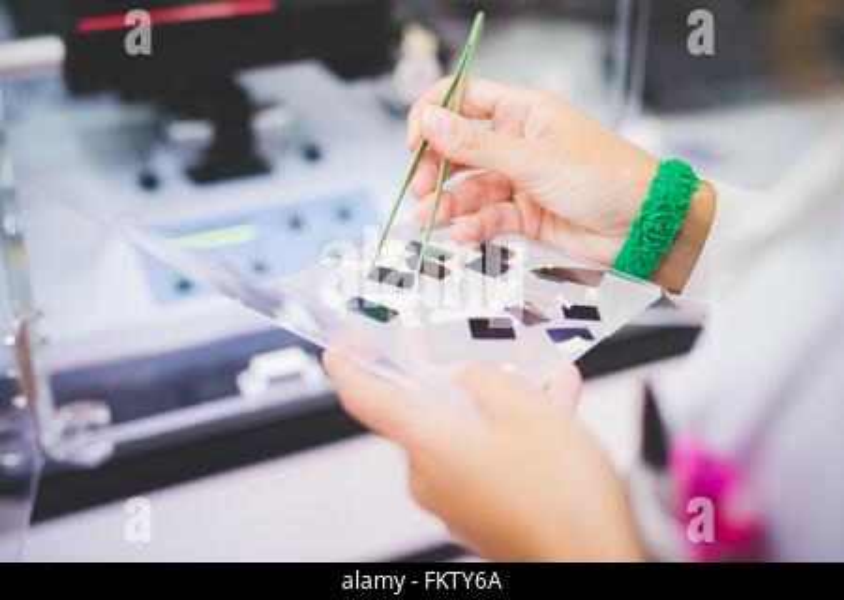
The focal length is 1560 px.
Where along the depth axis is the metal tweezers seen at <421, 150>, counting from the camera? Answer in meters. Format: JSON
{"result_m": 0.645}
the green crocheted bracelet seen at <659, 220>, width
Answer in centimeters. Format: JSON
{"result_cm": 1.9}
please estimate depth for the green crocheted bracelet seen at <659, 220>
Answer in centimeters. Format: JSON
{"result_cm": 67.0}
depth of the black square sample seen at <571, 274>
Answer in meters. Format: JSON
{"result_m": 0.662}
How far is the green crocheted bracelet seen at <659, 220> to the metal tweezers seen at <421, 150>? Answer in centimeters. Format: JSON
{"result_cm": 10.9}
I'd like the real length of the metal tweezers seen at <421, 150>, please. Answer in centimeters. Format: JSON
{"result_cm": 11.9}
